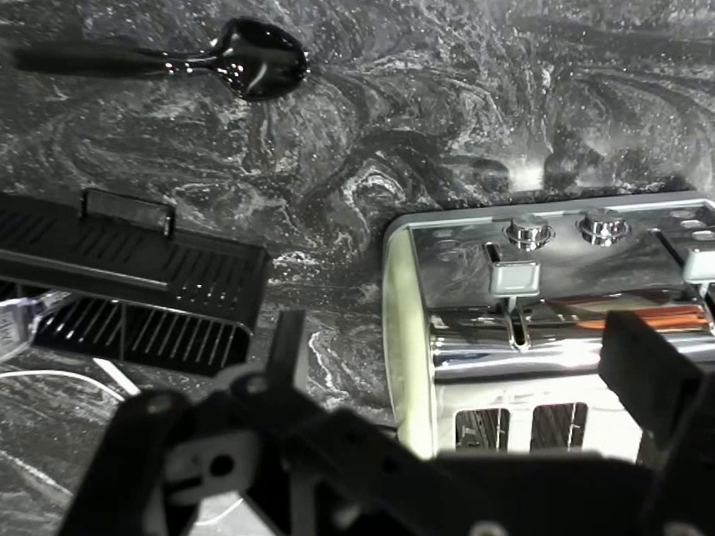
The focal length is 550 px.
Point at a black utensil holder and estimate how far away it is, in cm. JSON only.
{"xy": [92, 261], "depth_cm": 41.0}
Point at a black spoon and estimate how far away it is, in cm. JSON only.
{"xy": [255, 62], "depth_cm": 37.8}
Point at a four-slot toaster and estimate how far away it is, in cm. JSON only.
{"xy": [583, 290], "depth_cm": 36.7}
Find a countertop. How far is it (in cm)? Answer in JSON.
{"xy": [330, 179], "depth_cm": 45.6}
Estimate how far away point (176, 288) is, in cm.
40.8
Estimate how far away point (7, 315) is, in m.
0.382
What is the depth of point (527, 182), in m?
0.457
